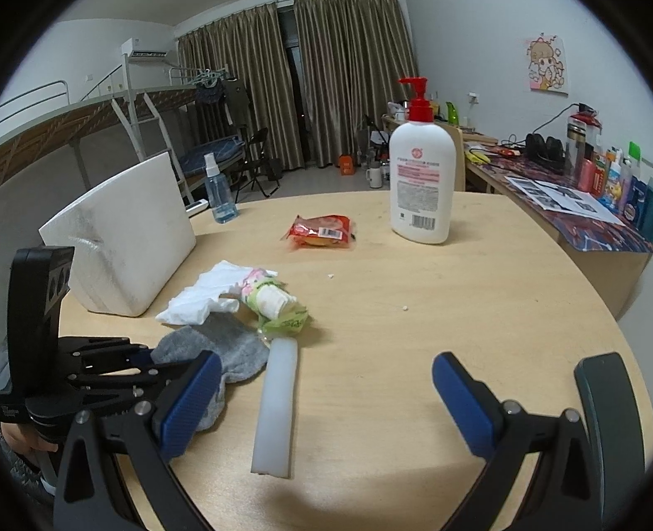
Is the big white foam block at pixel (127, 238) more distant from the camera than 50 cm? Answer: no
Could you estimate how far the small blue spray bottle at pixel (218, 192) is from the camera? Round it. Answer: ~40 cm
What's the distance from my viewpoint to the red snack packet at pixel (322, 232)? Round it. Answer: ~31 cm
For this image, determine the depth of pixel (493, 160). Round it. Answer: ~65 cm
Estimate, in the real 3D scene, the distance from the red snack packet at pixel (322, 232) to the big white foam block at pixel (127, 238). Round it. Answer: ~24 cm
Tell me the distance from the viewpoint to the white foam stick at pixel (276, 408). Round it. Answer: ~15 cm
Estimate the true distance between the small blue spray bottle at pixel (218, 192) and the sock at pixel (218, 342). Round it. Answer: ~30 cm
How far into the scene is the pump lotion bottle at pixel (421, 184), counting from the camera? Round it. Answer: ~25 cm
